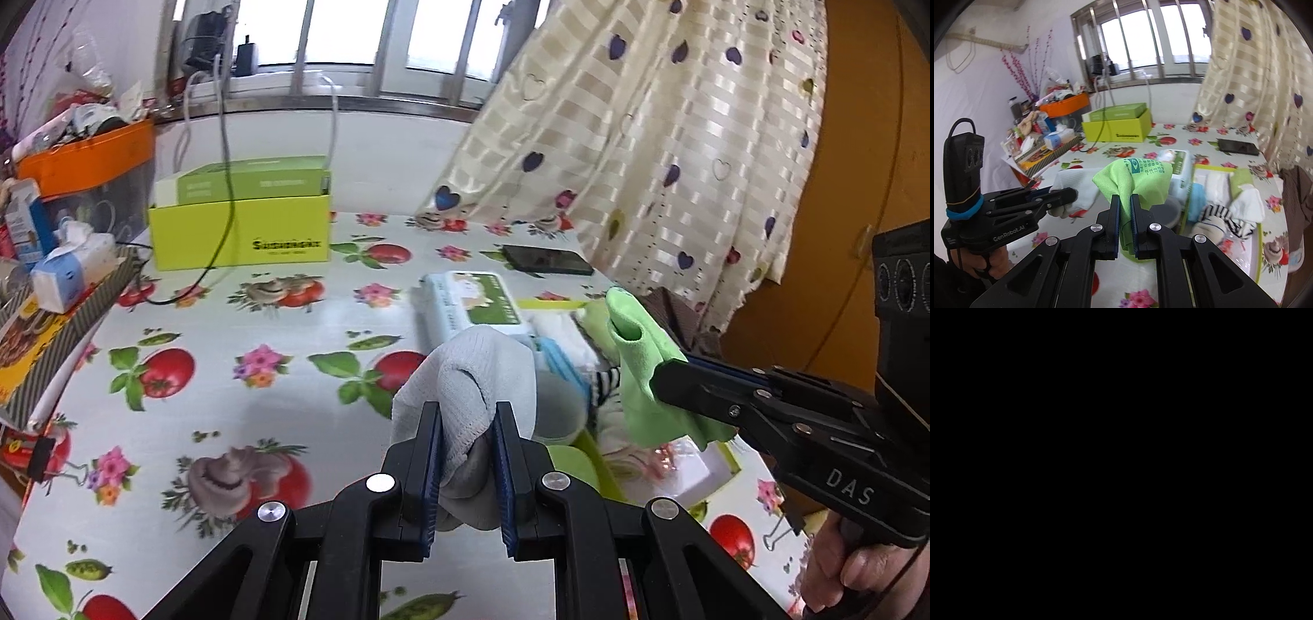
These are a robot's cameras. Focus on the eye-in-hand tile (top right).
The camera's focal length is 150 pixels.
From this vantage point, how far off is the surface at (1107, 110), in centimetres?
56.3 cm
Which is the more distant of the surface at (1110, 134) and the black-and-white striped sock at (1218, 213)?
the surface at (1110, 134)
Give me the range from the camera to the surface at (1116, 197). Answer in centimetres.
11.5 cm
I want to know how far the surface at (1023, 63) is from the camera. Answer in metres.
0.727 m
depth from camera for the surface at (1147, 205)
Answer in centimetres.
13.2 cm
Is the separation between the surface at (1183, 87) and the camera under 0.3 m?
no
